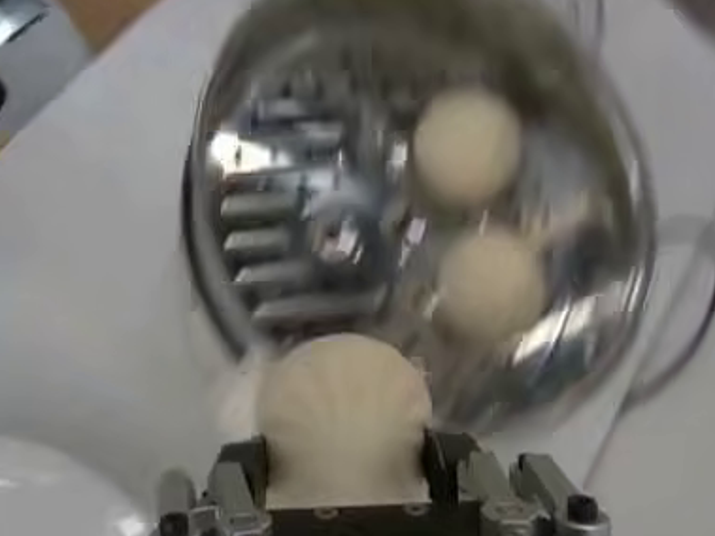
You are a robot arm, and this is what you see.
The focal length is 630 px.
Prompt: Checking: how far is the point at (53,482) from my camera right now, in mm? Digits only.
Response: 435

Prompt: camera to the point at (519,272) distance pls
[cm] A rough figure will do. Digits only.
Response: 41

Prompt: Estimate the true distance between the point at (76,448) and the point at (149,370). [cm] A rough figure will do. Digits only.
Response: 8

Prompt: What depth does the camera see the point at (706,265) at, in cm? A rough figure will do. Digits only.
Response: 69

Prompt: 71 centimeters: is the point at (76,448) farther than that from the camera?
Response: Nope.

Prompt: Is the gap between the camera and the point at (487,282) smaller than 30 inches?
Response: Yep.

